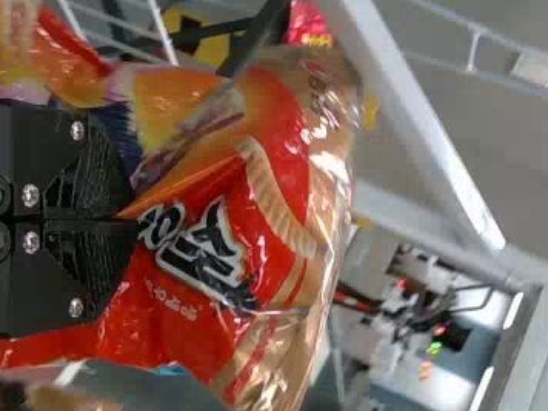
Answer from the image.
[request] Estimate how far from the lens the surface at (511, 88) is. Measure in metres. Just the number.
[reply] 1.674
[request] What depth would a depth sensor at the camera report for the surface at (267, 214) (metres)? Just the number.
[reply] 0.149
[request] what's the real distance the surface at (447, 170) to the surface at (511, 88)
Measure in metres. Just the number.
[reply] 1.536
[request] At what distance from the camera does the surface at (200, 359) appear (metres)? Just the number.
[reply] 0.152
[request] From where this photo was taken, how far away is the surface at (182, 3) (metres)? Just the number.
[reply] 2.042
[request] In this picture, how far from the camera is the surface at (447, 170) (metres)? Just the number.
[reply] 0.294
[request] If I'm looking through this camera, how far away is the surface at (3, 394) (metres)? Just the number.
[reply] 0.290
[request] What is the depth value of the surface at (342, 39) (metres)? Just the number.
[reply] 0.252
